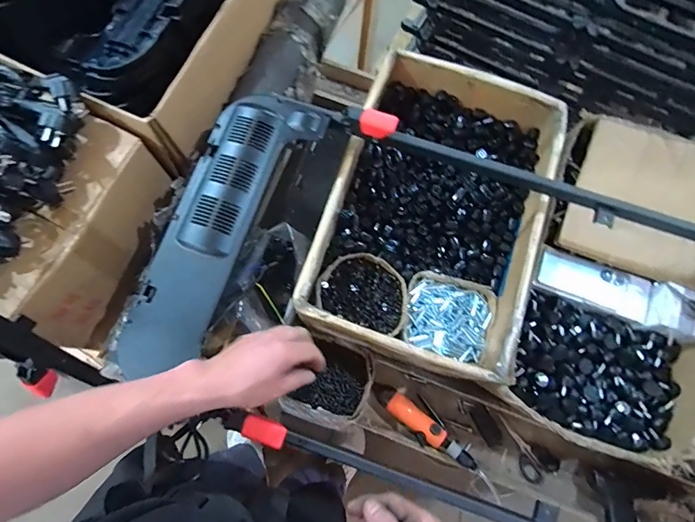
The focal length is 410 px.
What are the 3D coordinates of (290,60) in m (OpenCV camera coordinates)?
(-0.103, -0.363, 0.727)

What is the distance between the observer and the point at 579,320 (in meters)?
0.766

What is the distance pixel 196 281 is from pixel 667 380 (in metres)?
0.827

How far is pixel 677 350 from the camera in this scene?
0.760 meters

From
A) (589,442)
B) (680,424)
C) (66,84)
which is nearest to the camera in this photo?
(66,84)

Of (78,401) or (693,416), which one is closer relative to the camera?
(78,401)

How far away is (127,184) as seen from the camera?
619 mm

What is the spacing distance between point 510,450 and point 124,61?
3.189ft

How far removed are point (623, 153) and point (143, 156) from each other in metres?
0.841

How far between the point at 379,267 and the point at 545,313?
32.0 centimetres

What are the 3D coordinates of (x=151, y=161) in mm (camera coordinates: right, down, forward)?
(-315, -160, 643)

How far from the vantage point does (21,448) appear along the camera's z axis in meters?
0.354

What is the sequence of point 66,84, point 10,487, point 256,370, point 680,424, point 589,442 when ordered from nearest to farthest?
point 10,487
point 256,370
point 66,84
point 589,442
point 680,424

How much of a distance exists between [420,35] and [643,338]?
4.126 feet

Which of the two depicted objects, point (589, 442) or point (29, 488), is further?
point (589, 442)

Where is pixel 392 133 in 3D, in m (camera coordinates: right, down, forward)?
(0.070, -0.201, 0.640)

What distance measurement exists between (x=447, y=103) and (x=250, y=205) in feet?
1.481

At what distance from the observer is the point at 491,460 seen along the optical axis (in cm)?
80.1

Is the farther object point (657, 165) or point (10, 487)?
point (657, 165)

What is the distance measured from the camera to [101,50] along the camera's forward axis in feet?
2.024

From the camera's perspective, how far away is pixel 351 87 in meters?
0.995

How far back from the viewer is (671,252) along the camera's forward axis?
73.8 cm

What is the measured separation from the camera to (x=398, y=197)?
2.655ft
